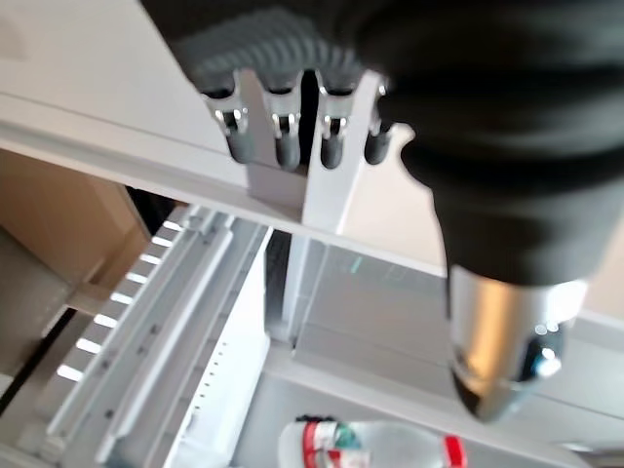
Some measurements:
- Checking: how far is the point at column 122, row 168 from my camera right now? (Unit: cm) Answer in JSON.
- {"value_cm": 35.8}
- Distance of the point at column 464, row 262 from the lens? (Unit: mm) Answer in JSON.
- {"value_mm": 72}
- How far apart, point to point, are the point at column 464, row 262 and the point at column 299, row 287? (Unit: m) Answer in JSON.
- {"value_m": 0.585}
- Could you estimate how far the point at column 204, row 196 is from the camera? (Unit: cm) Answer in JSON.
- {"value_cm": 35.3}
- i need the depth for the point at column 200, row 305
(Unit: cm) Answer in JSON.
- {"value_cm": 36.5}
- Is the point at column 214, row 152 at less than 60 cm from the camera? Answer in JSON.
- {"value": true}
